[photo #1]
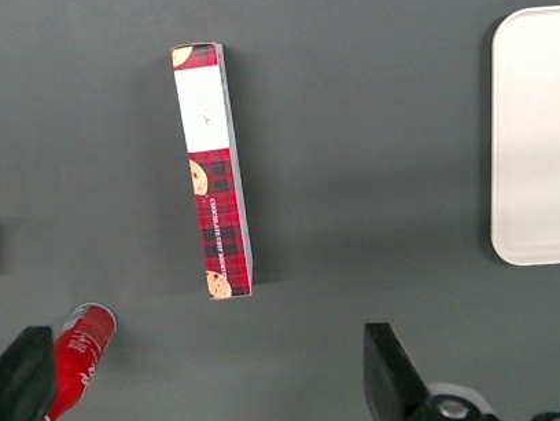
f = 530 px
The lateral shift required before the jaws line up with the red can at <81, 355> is 14cm to the left.
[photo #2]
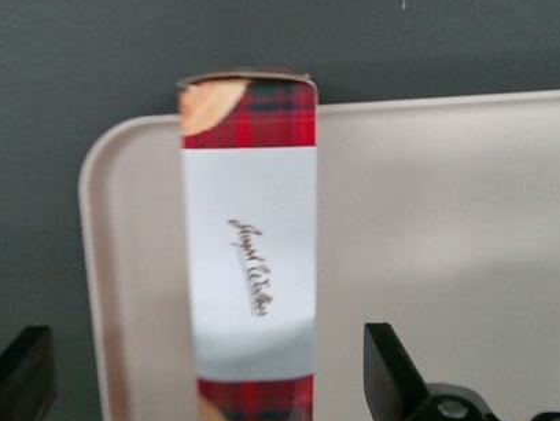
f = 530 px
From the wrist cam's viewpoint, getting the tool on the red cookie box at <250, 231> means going up.
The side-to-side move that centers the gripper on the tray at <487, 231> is 12cm to the right.
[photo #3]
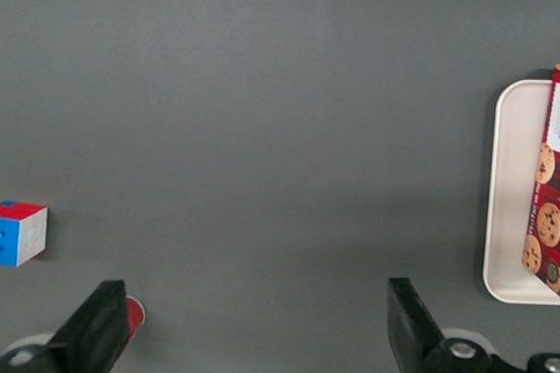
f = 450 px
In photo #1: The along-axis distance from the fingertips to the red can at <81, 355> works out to 30cm.
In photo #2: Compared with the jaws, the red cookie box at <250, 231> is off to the right.
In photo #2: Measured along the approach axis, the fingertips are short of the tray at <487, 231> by 8cm.
